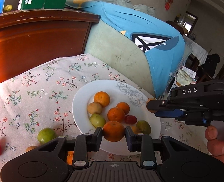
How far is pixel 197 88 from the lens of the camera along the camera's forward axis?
0.107 m

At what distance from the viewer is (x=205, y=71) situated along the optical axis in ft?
4.751

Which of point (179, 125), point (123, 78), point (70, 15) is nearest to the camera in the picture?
point (70, 15)

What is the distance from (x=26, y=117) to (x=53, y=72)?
14.9cm

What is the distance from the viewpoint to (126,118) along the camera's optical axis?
0.763 ft

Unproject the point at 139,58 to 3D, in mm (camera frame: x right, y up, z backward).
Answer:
(81, 99, -332)

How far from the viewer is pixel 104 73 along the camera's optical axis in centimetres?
35.8

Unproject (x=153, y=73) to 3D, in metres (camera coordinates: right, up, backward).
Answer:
(0.118, 0.052, -0.316)

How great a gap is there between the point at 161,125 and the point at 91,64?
282 mm

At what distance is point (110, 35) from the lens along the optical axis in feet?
1.181

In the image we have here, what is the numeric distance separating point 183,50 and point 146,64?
4.76 inches

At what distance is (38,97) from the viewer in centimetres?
21.9

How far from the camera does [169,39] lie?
0.862ft

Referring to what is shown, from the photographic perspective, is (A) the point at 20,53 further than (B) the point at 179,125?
No

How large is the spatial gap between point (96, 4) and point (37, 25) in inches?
9.51

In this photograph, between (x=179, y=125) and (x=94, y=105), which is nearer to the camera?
(x=94, y=105)

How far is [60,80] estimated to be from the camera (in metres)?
0.278
